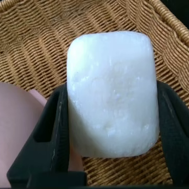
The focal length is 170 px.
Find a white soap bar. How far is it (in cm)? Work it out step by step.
Pixel: (112, 94)
Opposite edges: (109, 32), (115, 157)
Apparent span = √((115 - 109)² + (157 - 32)²) = 125 px
Actual span ≈ 8.8 cm
Distance from the camera = focal length × actual span / apparent span = 170 × 8.8 / 125 = 12.0 cm
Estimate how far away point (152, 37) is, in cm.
21.5
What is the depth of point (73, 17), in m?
0.27
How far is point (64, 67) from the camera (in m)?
0.24
